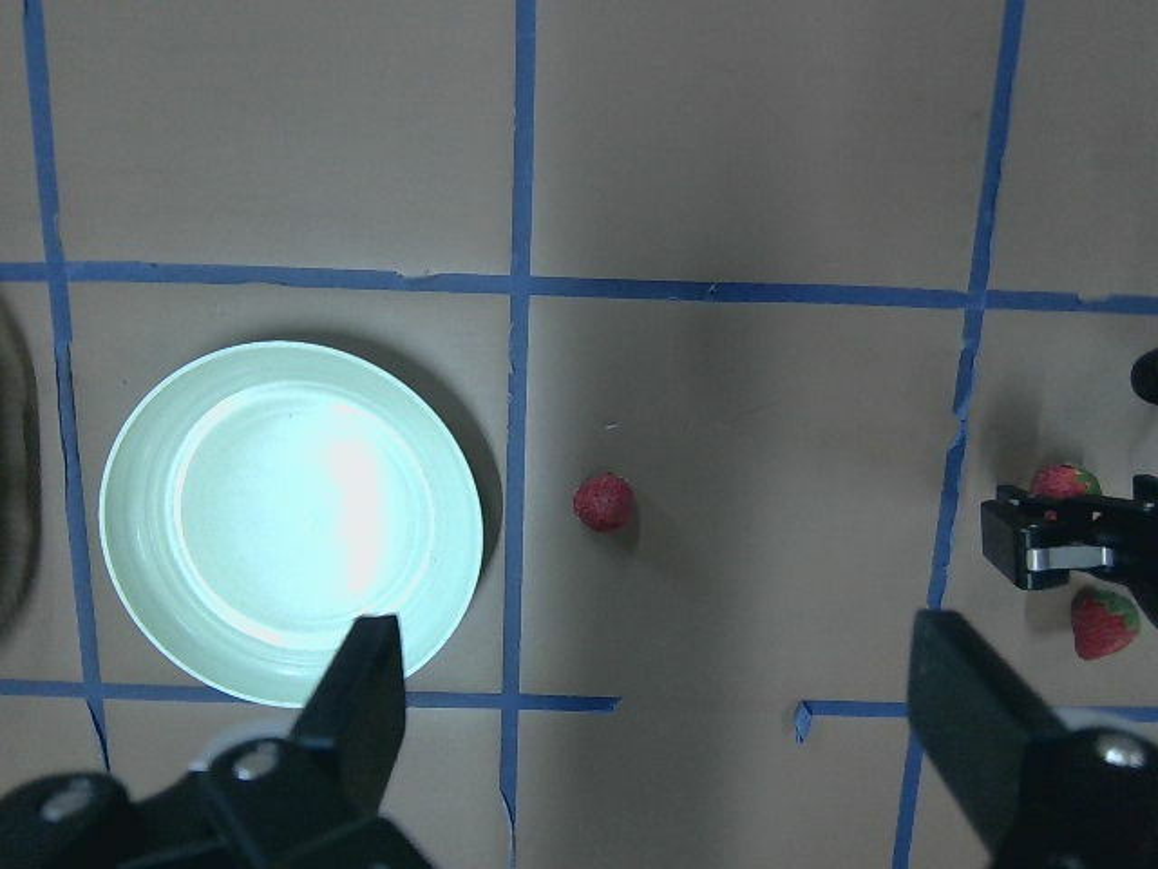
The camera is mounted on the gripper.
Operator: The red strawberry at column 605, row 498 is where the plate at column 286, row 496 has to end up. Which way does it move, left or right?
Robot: right
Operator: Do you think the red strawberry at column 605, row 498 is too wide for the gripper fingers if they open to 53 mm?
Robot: Nope.
